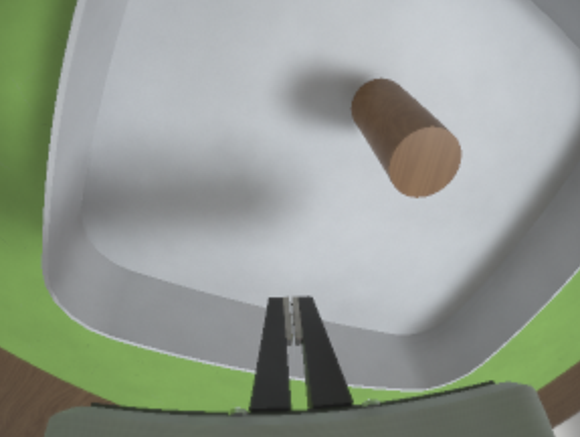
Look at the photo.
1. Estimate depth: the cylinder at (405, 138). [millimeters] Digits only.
111
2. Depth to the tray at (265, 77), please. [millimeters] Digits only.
145
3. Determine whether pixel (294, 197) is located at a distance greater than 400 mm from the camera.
nope
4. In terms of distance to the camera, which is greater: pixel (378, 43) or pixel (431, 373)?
pixel (431, 373)
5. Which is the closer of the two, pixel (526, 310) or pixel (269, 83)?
pixel (269, 83)
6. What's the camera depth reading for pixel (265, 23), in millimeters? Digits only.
132
